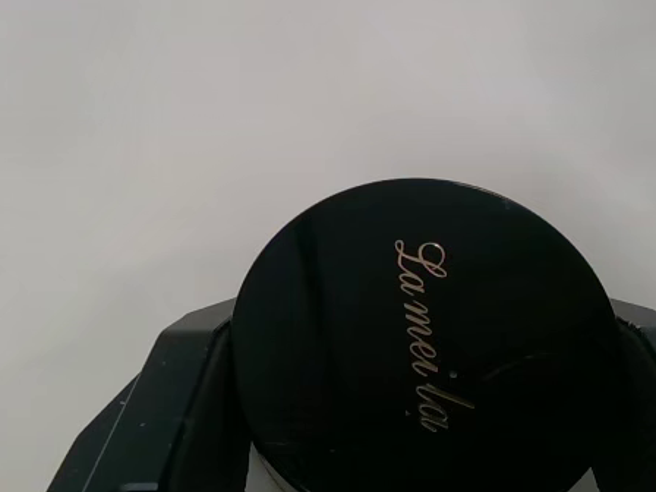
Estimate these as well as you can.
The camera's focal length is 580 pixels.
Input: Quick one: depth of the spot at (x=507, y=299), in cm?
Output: 7.6 cm.
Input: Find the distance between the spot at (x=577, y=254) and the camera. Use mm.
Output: 78 mm.
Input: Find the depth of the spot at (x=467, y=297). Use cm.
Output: 7.6 cm.
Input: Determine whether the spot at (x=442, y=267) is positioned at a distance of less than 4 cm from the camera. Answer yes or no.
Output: No.
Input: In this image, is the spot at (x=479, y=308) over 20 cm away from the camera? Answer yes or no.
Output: No.
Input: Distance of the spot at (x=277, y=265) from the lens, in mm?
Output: 80 mm.
